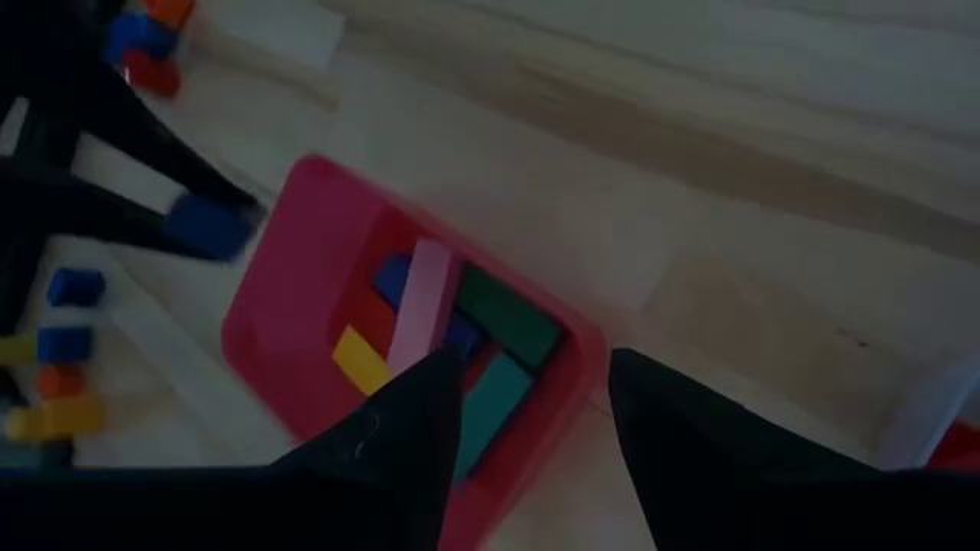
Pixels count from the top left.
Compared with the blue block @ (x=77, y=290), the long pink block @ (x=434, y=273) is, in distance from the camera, closer.
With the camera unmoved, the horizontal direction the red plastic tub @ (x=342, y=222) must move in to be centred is right.
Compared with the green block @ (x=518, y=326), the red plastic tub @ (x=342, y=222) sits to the left in the photo.
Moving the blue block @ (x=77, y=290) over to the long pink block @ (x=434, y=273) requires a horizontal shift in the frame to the right.
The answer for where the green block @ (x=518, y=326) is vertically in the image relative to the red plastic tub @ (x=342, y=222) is down.
